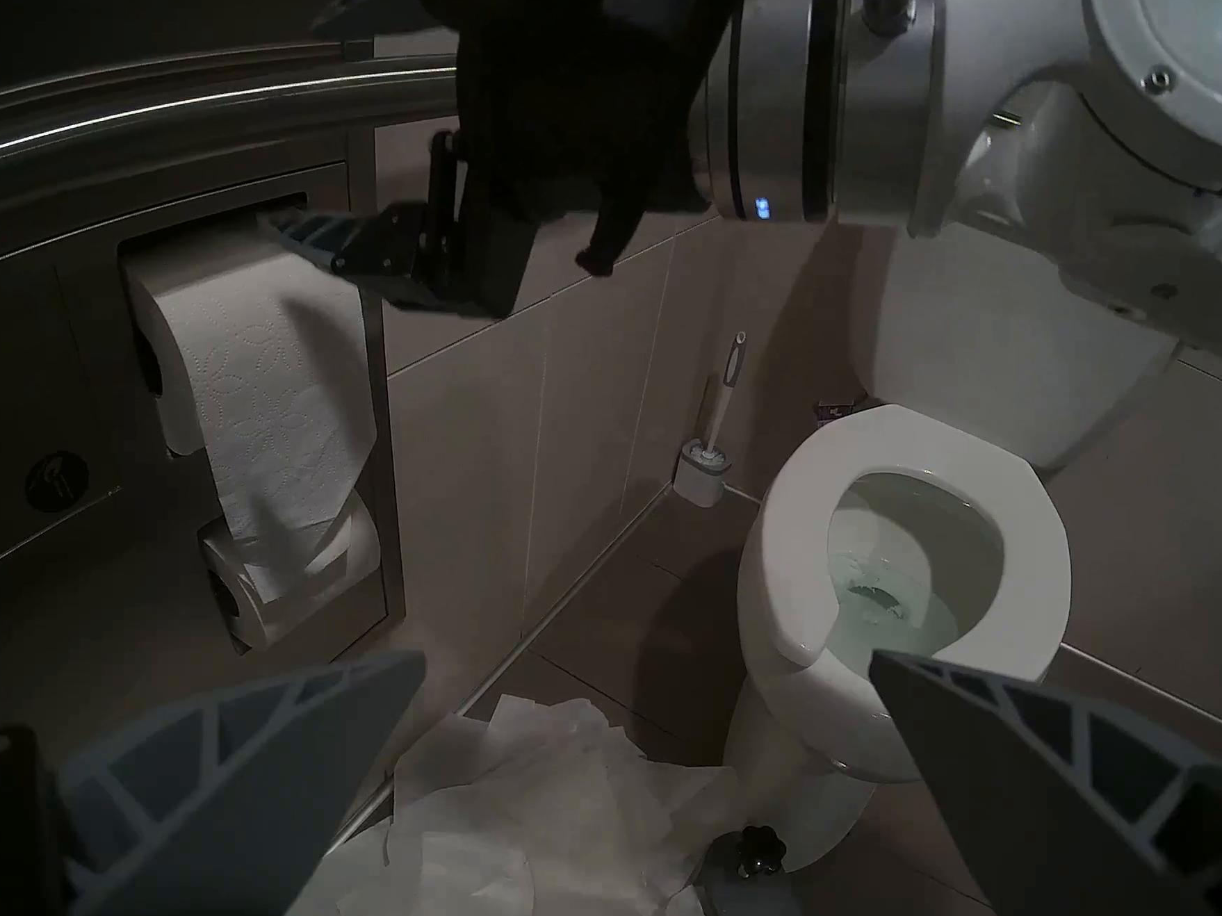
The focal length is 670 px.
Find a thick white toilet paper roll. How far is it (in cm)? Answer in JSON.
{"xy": [260, 343], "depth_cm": 36.4}
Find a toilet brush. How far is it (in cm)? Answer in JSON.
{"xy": [705, 463], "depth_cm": 140.0}
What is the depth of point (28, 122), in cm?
21.1
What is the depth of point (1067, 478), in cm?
111.6
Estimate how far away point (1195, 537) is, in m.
1.052
